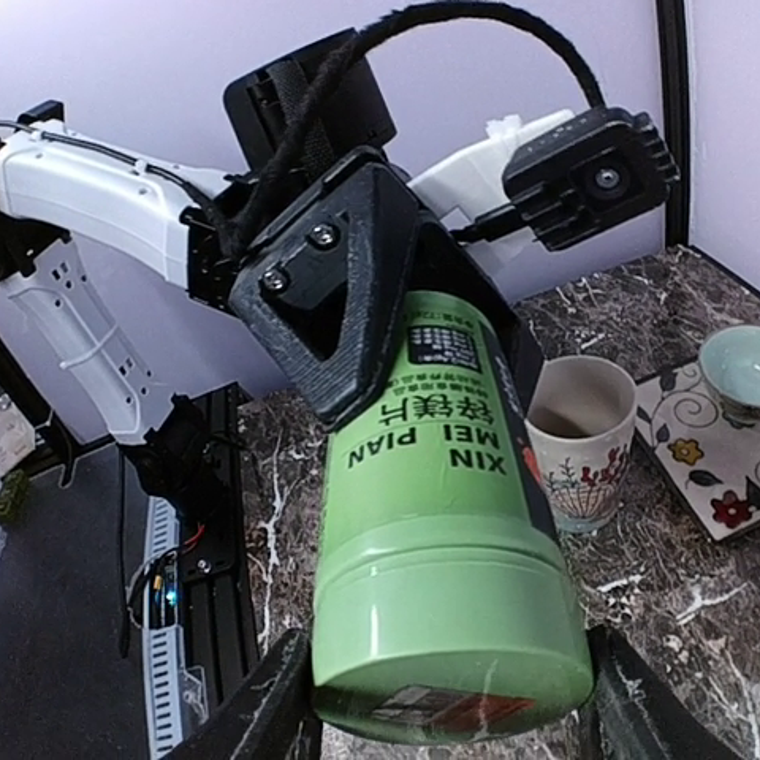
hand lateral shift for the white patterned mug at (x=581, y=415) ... Right: 11.2cm.
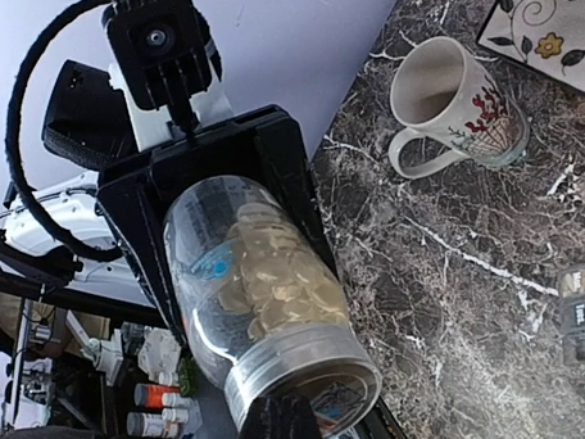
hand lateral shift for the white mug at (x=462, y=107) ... Right: 15.5cm.
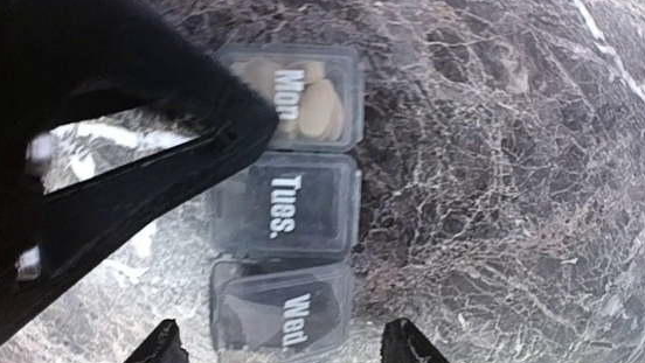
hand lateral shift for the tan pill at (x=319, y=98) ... Right: 0.9cm.
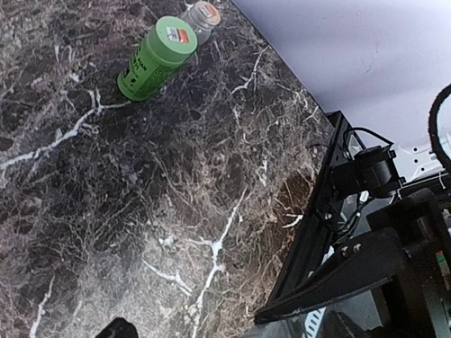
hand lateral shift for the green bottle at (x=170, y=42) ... Left: 5.6cm.
